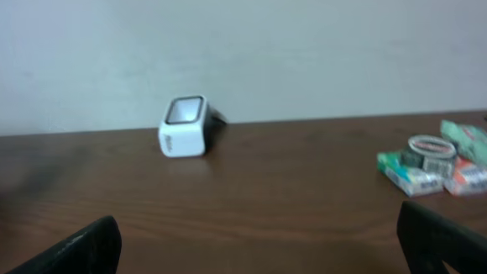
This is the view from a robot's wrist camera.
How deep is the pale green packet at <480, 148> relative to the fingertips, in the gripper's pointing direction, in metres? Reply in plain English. 0.260 m ahead.
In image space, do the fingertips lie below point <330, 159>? Yep.
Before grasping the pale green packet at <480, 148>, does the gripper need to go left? nope
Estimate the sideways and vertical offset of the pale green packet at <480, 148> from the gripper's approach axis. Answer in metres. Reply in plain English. It's 0.314 m to the right and 0.100 m down in the gripper's frame.
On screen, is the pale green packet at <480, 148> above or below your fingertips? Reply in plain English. The pale green packet at <480, 148> appears above the fingertips in the image.
